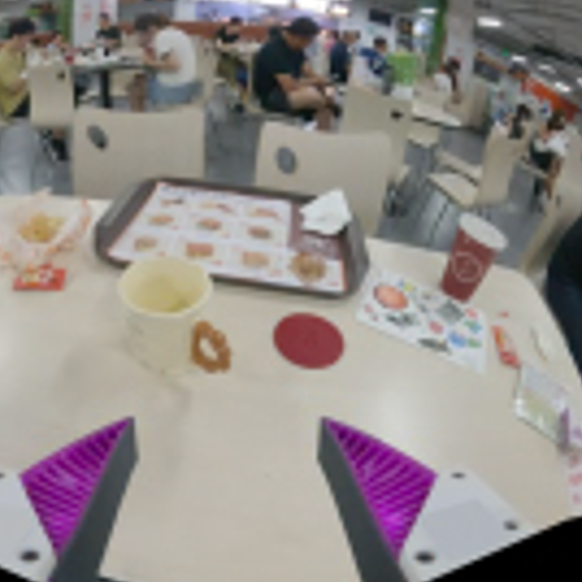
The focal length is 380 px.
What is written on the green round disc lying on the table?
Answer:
The round disc on the table is dark red, not green, and no writing can be made out on it.
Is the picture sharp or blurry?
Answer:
Fairly blurry and low resolution.
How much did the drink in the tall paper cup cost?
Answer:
The photo doesn't show what the drink cost, so I can't tell.
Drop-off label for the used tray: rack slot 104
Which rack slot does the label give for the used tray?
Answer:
Slot 104
I need to know: is pixel (45, 171) nearer the camera than the worktop near (223, 453) is?
Answer:
nope
Depth of pixel (149, 188) from the viewer?
Answer:
0.69 m
How much distance separates the camera from pixel (275, 236)?
Answer:
0.63 m
How much more distant than pixel (271, 67) is pixel (10, 2)?
Answer:
1.67 m
